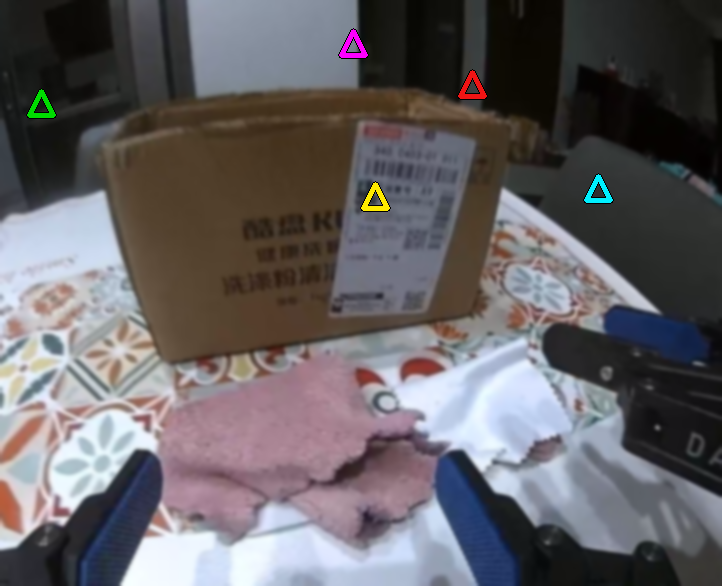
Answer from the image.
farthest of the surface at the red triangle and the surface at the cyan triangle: the surface at the red triangle
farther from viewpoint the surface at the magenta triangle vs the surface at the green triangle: the surface at the green triangle
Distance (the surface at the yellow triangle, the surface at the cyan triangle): 44.6 centimeters
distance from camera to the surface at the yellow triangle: 21.4 centimeters
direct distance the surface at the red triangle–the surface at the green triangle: 352.0 centimeters
